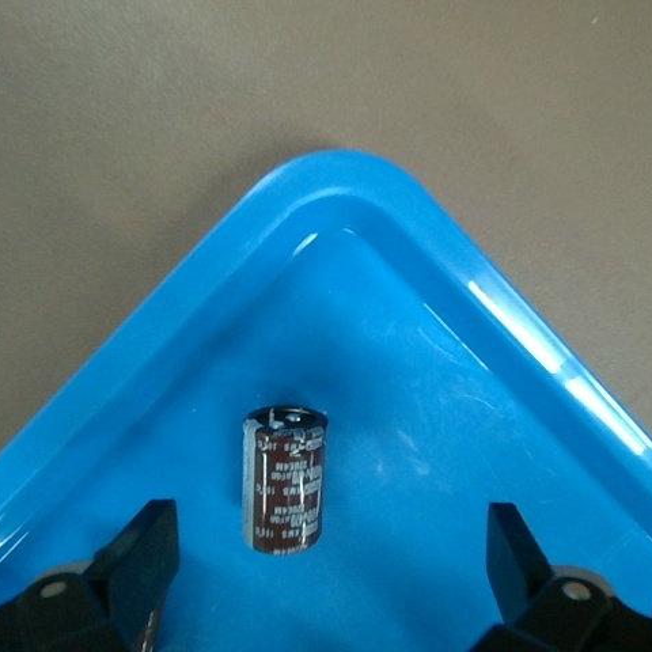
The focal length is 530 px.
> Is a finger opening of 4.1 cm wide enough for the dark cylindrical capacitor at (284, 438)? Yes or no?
yes
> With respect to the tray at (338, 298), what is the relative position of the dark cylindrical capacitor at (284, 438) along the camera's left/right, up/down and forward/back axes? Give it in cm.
1.7 cm left; 4.8 cm down; 2.0 cm back
